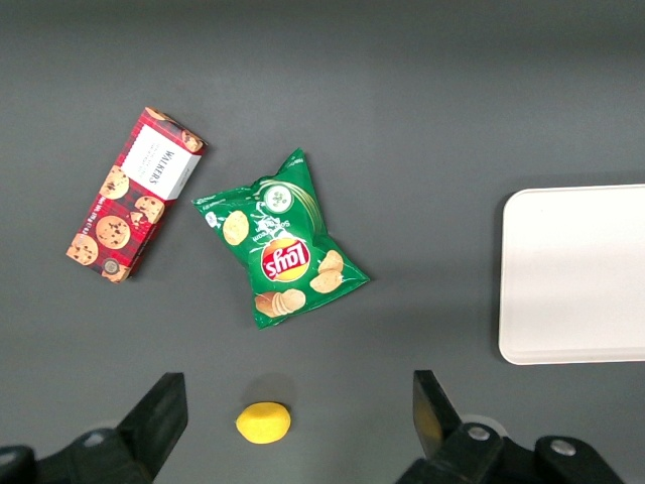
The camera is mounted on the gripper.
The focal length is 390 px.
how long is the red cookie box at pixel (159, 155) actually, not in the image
~8.7 inches
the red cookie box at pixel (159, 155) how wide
~3.2 inches
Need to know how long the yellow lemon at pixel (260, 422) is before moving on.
~3.1 inches
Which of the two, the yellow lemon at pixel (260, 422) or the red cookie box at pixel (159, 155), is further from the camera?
The yellow lemon
